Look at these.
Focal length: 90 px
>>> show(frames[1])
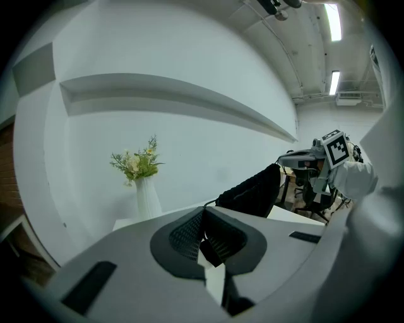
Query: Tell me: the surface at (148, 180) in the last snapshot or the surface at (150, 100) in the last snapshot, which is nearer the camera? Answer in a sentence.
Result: Between the surface at (148, 180) in the last snapshot and the surface at (150, 100) in the last snapshot, the one more in the foreground is the surface at (148, 180) in the last snapshot.
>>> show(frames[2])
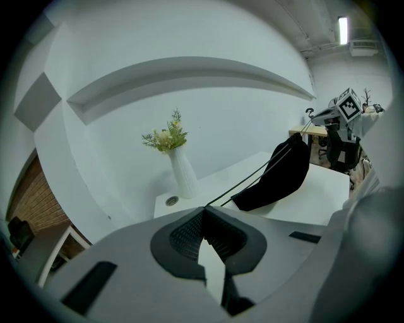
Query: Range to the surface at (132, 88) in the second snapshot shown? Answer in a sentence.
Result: The estimated depth of the surface at (132, 88) in the second snapshot shown from the camera is 42.8 cm.
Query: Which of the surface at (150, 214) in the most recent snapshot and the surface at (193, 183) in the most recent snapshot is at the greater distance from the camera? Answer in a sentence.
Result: Between the surface at (150, 214) in the most recent snapshot and the surface at (193, 183) in the most recent snapshot, the greater distance from the camera belongs to the surface at (150, 214) in the most recent snapshot.
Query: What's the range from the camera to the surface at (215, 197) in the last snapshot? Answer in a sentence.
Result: The depth of the surface at (215, 197) in the last snapshot is 39.0 cm.
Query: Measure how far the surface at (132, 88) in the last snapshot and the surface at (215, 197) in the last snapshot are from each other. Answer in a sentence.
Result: Going straight from the surface at (132, 88) in the last snapshot to the surface at (215, 197) in the last snapshot covers 78.4 cm.
